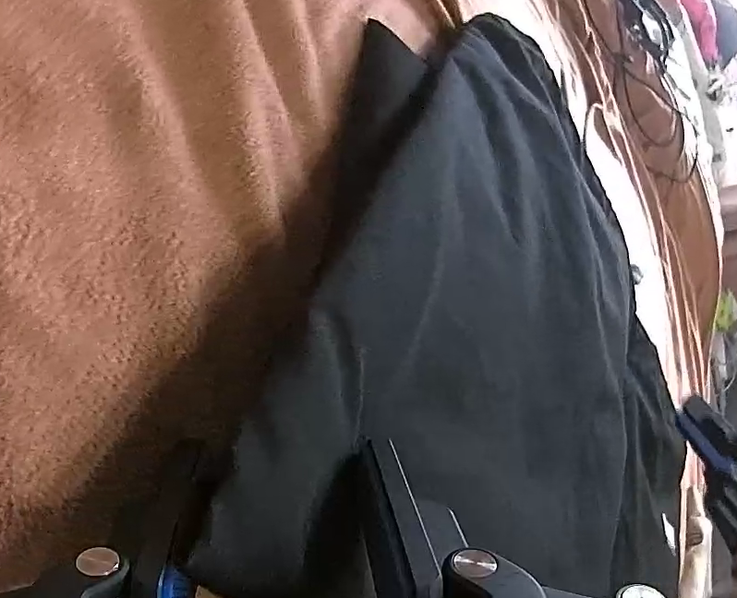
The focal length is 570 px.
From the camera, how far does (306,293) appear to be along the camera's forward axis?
17.0 centimetres

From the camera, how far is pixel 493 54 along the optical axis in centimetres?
29.0

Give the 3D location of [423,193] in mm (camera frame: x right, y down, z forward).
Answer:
(19, -36, 193)

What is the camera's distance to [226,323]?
0.478ft

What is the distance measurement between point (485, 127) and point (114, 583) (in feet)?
0.797

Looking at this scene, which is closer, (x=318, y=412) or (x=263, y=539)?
(x=263, y=539)

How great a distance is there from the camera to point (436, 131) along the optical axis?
0.211m

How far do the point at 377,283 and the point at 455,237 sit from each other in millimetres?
50

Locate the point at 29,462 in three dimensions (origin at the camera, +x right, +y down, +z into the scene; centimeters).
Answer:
(-7.0, 3.5, 10.0)

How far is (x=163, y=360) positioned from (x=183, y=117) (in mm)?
67

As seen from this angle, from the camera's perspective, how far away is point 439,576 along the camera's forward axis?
0.080m

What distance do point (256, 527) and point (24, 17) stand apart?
5.21 inches

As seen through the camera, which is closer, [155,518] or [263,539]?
[155,518]

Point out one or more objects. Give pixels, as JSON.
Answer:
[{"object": "black garment", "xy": [471, 257]}]

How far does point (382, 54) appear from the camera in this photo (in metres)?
0.229

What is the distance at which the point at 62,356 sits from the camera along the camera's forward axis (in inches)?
4.27

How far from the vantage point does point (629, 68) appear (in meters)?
0.761

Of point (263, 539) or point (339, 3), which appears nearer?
point (263, 539)
